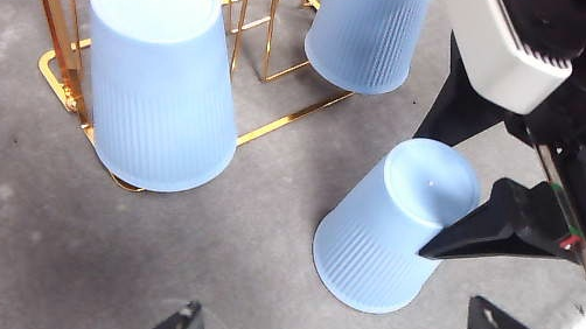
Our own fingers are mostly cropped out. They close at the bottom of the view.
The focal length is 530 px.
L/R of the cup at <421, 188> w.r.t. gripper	Right.
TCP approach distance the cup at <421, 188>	14.8 centimetres.
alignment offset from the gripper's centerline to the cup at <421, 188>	4.3 centimetres right, then 2.3 centimetres down.
